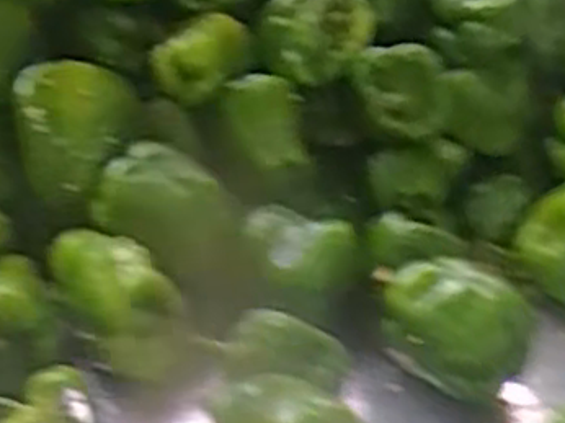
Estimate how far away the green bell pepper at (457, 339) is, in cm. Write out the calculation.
Edge pixels: (380, 330), (534, 330)
Actual span ~ 10.9 cm
Apparent span = 534 - 380 = 154 px
Focal length ~ 1080 px
Depth = focal length * actual span / apparent span = 1080 * 10.9 / 154 = 76.4 cm
